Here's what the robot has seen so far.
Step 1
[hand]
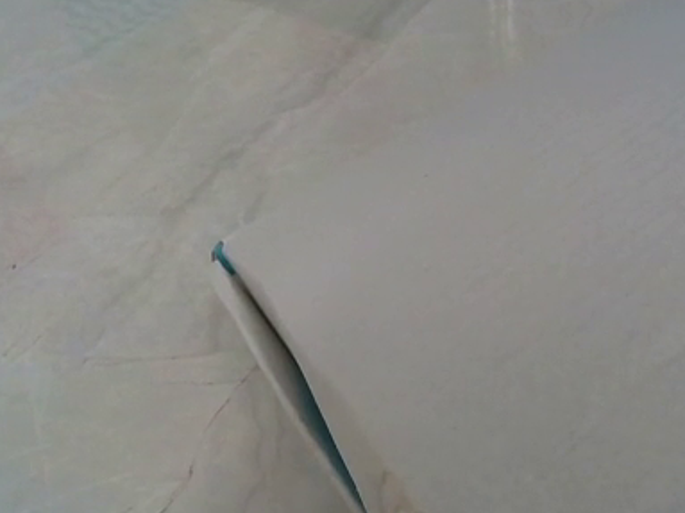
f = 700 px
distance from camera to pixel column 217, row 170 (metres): 0.255
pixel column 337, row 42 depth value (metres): 0.297
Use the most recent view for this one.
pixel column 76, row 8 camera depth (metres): 0.419
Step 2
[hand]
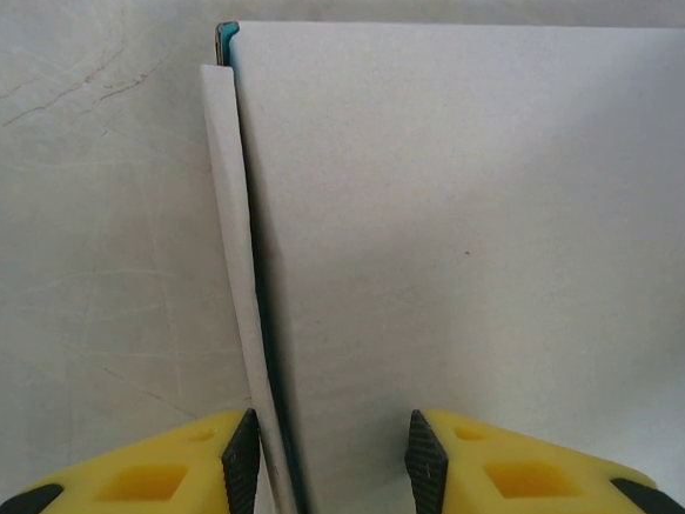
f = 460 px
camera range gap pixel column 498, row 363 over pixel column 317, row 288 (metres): 0.020
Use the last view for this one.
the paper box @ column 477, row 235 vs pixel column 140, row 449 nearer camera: pixel column 140, row 449
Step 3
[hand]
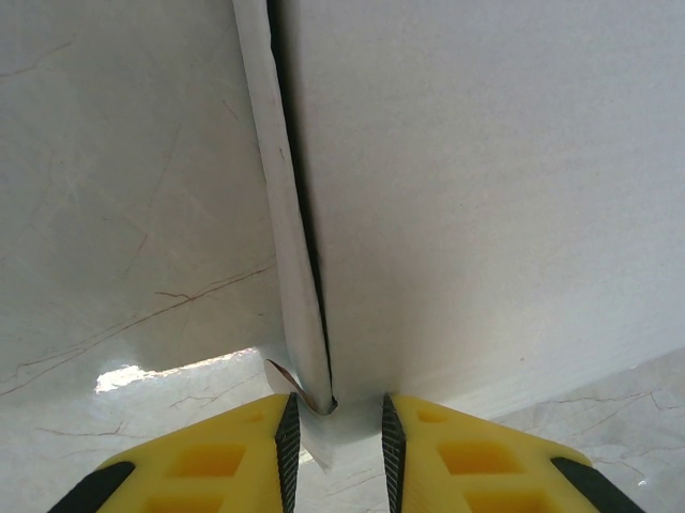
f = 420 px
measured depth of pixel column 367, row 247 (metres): 0.105
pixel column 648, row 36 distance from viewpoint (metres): 0.112
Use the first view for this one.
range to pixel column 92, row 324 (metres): 0.215
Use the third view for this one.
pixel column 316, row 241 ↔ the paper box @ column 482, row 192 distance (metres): 0.047
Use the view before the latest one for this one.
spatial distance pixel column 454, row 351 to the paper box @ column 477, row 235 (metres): 0.027
